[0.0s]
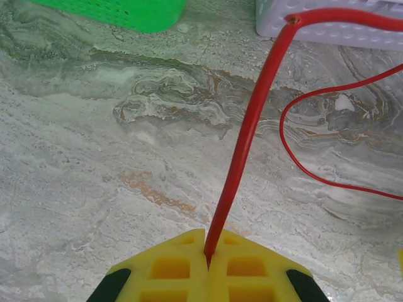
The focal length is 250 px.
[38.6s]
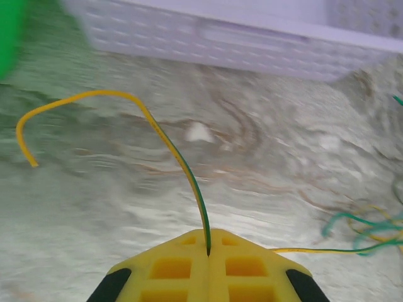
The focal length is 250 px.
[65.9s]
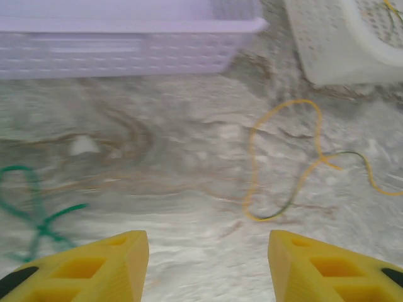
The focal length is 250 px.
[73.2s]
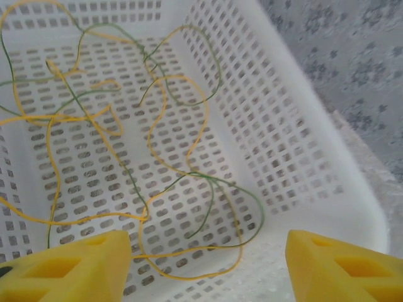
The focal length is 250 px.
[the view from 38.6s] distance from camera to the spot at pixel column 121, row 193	19.0 centimetres.
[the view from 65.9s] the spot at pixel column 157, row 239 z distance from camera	20.5 centimetres.
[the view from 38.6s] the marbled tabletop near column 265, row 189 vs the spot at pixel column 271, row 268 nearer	The spot at pixel column 271, row 268.
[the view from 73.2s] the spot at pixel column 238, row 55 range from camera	24.9 centimetres.
